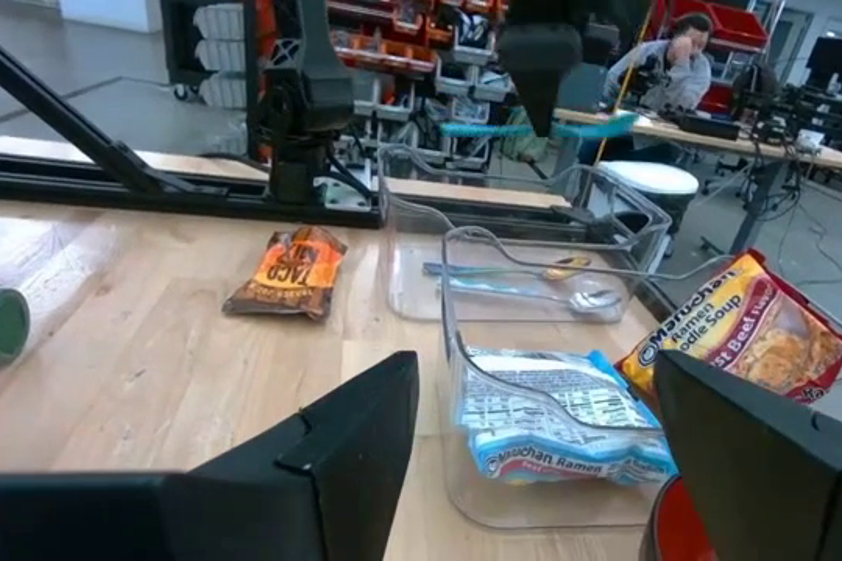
As viewed by the camera, the metal spoon seen at (585, 303) sits, relative to the gripper fingers, on the right.
Moving the metal spoon seen at (585, 303) over to the orange snack packet seen at (290, 285) requires a horizontal shift in the frame to the left.
